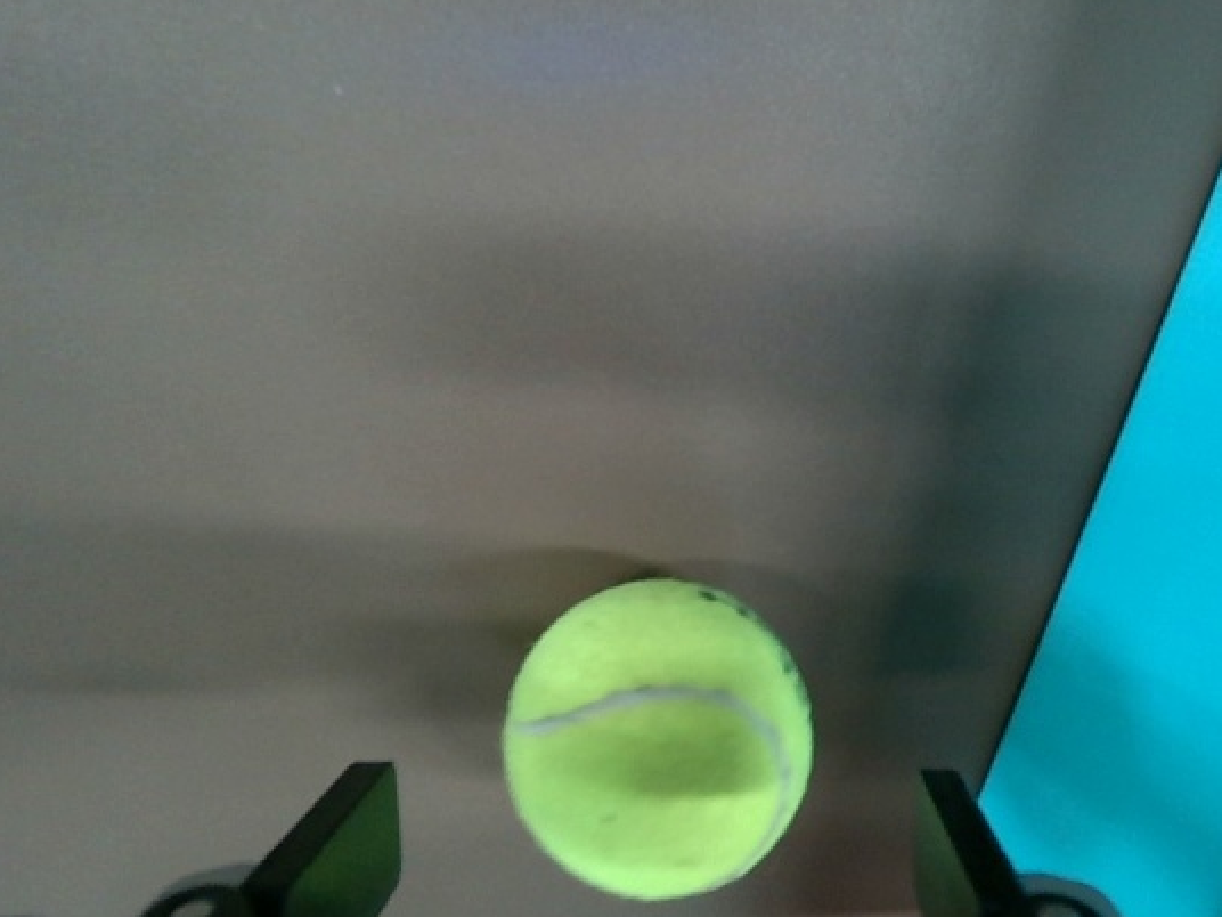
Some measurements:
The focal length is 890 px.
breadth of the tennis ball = 6.4 cm
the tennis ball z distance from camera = 17.0 cm
